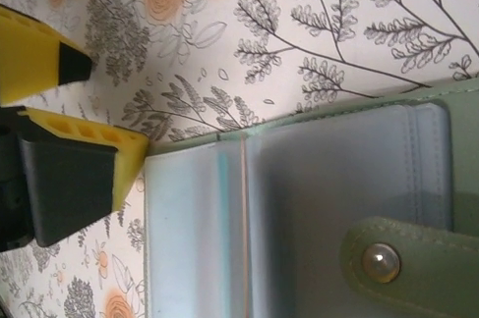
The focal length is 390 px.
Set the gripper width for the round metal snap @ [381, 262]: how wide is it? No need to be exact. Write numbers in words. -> One centimetre.
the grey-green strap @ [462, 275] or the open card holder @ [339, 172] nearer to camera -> The grey-green strap.
